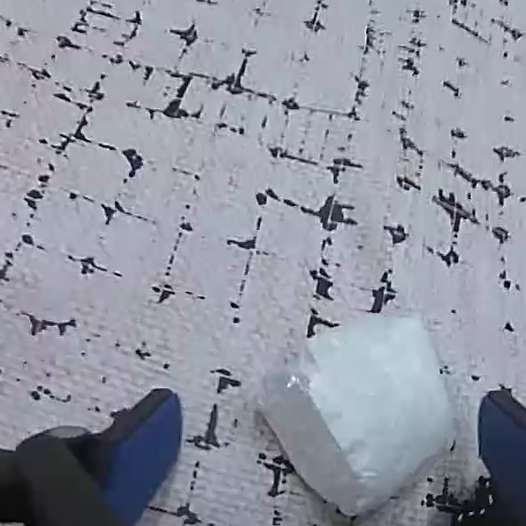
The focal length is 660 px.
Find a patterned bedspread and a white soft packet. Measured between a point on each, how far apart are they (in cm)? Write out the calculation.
Patterned bedspread: at (252, 53), depth ≈ 22.8 cm
White soft packet: at (360, 415), depth ≈ 14.5 cm
Gap in the image plane ≈ 11.3 cm
Depth gap = 22.8 − 14.5 = 8.3 cm
Straight-line distance = √(gap in the image plane² + depth gap²) = √(11.3² + 8.3²) = 14.0 cm
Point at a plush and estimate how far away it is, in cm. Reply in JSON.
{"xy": [475, 525], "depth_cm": 16.3}
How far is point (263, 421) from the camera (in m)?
0.162
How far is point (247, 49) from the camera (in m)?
0.228
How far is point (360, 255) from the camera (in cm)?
19.7
